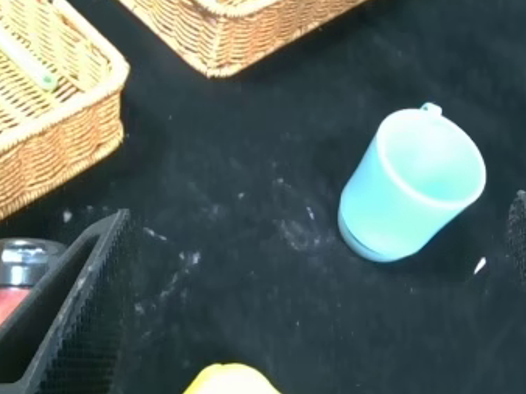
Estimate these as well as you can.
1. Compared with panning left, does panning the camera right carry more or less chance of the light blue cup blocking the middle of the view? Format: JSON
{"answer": "more"}
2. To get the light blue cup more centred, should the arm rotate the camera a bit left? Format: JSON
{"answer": "no"}
